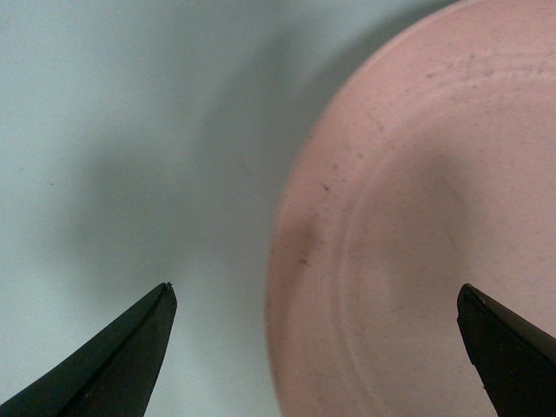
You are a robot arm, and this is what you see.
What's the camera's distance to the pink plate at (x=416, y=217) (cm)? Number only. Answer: 14.2
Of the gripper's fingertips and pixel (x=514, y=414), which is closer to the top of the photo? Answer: the gripper's fingertips
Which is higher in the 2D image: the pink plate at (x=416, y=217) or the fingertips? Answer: the pink plate at (x=416, y=217)
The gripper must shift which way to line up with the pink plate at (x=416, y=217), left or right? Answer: right
